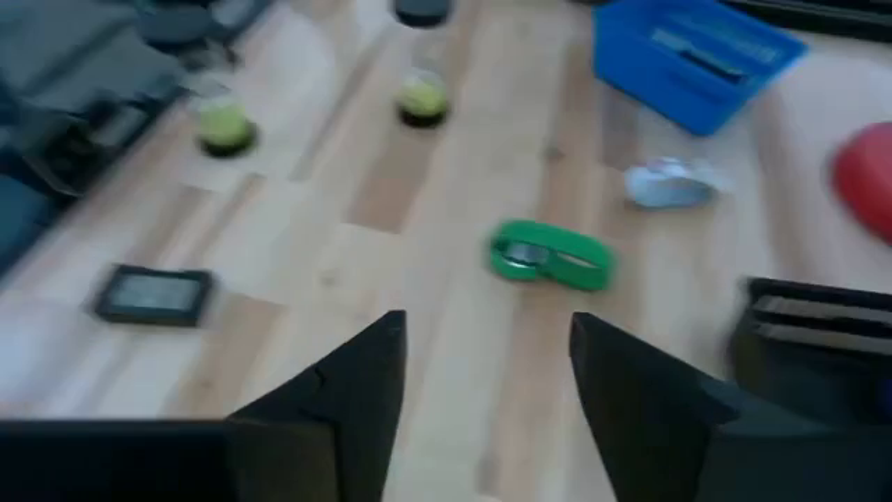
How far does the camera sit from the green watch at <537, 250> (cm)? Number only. 29.5
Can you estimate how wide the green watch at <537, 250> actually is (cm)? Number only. 3.5
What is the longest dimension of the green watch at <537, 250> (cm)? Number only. 7.9
